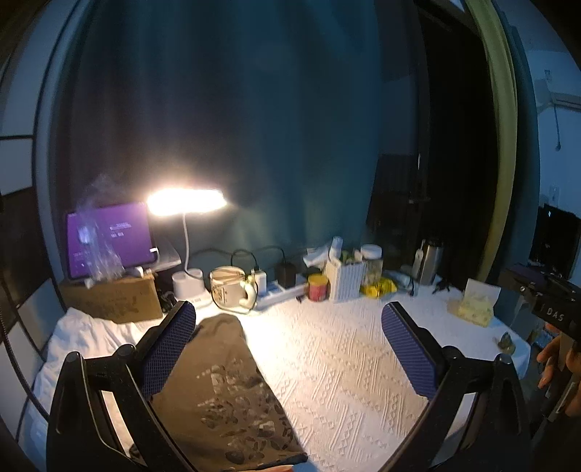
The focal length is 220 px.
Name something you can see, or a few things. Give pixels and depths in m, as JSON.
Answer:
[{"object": "steel flask", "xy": [430, 260], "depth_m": 0.644}, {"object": "white textured tablecloth", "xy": [338, 363], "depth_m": 0.403}, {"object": "yellow tissue pack", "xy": [472, 309], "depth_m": 0.456}, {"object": "lit white desk lamp", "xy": [187, 202], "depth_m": 0.410}, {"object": "yellow lid", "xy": [317, 279], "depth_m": 0.623}, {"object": "white ribbed holder", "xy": [345, 280], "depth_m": 0.601}]

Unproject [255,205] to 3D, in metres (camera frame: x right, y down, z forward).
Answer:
(-0.085, -0.086, 0.547)

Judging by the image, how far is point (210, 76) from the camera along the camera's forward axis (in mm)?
389

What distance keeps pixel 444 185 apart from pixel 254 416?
954 millimetres

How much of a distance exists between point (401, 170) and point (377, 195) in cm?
13.6

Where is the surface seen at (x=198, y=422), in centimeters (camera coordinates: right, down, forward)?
(-13.3, 26.7, 22.6)

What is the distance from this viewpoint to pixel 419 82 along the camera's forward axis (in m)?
0.586

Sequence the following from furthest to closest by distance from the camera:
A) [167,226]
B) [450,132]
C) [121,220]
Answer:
[450,132]
[167,226]
[121,220]

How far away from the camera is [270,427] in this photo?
0.248 metres

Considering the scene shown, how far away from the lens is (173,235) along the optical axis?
520 mm

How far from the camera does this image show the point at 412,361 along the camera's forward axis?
7.1cm

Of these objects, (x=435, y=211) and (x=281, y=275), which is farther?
(x=435, y=211)

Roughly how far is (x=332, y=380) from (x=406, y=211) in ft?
2.207

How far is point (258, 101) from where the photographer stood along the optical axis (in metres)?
0.432

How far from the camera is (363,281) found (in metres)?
0.630

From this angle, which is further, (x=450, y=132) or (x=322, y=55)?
(x=450, y=132)

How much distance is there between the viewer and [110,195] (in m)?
0.426

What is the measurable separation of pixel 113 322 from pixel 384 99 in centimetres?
105.9
